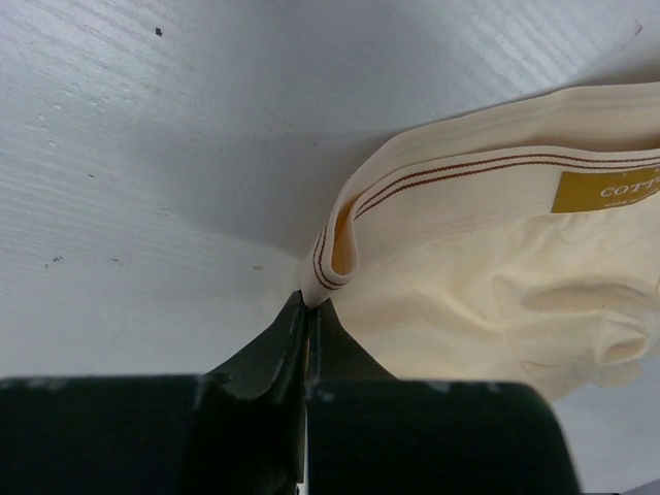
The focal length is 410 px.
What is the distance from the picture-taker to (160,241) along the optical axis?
0.482ft

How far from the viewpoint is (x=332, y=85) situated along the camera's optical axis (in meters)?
0.118

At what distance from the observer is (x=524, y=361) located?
0.833 ft

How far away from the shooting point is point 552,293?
20.8cm

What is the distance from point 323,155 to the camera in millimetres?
134

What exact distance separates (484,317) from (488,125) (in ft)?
0.371

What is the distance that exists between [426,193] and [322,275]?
5.0 cm

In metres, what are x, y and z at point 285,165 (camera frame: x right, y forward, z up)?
(-0.014, 0.134, 0.029)

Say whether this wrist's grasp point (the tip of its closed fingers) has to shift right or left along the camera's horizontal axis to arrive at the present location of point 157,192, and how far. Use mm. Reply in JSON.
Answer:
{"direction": "left", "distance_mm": 51}

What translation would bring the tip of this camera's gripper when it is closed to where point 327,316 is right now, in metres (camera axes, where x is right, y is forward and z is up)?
(0.005, -0.034, -0.001)

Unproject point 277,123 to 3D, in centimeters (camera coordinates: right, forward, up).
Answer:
(-1.5, 12.3, 3.9)

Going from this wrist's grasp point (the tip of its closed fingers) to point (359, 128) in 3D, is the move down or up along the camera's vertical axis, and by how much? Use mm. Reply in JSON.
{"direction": "up", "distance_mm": 57}

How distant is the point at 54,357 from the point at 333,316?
145 mm

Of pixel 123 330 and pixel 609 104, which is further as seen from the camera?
pixel 123 330

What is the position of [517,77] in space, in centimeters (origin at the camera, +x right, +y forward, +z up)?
(6.0, 12.6, 5.5)

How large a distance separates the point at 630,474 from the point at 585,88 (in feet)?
2.319

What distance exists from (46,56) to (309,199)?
8.4 cm

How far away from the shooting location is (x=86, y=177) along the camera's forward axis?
12.5cm

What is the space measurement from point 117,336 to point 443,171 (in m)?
0.155

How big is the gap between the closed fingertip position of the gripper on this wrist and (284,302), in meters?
0.037

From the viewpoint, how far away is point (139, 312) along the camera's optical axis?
0.561ft

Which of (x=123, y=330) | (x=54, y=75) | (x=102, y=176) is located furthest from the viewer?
(x=123, y=330)

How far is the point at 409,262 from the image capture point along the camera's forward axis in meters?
0.177

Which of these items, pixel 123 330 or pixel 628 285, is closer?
pixel 123 330

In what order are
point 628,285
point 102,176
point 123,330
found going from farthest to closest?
point 628,285, point 123,330, point 102,176

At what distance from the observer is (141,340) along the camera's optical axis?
0.184 meters

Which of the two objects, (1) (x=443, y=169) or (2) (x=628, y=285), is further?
(2) (x=628, y=285)
